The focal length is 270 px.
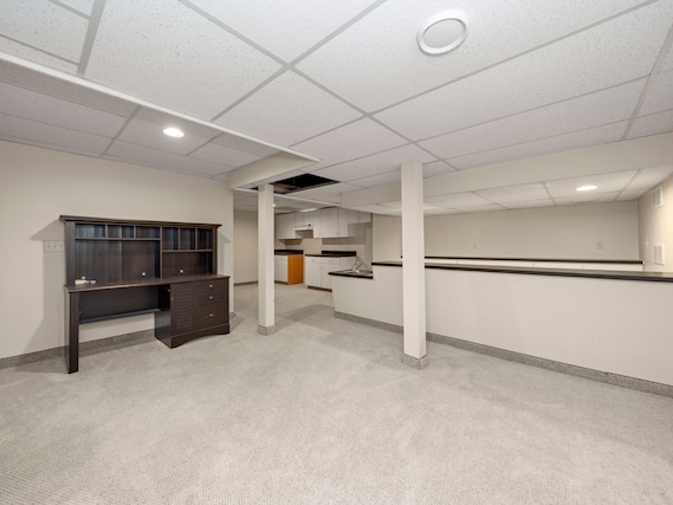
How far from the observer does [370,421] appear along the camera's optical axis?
205 cm

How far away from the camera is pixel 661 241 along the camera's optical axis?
124 inches

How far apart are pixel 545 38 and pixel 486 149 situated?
1553 mm

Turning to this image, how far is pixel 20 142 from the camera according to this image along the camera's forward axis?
2.84m

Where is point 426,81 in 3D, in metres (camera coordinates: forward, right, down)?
(1.60, 0.52, -0.99)

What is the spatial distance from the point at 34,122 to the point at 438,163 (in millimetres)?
3872

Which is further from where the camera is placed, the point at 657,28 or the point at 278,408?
the point at 278,408

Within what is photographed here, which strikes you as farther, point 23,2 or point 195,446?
point 195,446

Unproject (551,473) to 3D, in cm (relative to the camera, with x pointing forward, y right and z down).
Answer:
(159, 123, 126)

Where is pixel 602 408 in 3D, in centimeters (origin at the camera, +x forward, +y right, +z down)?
(223, 212, 125)

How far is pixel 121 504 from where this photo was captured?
137 centimetres

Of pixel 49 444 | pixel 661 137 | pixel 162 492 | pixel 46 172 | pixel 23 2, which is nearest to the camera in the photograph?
pixel 23 2

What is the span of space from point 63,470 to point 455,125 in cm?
345

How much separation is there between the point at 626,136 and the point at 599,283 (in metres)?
1.35

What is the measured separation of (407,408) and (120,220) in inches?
149

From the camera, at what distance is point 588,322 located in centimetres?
277

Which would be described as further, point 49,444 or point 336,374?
point 336,374

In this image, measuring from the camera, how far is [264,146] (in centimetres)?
283

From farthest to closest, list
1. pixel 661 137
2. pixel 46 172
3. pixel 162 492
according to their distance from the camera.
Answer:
pixel 46 172, pixel 661 137, pixel 162 492

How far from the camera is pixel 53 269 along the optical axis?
3145 millimetres

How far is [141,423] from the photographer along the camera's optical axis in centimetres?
198

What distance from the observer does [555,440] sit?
6.08 ft

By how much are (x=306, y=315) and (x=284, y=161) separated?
2.95 meters
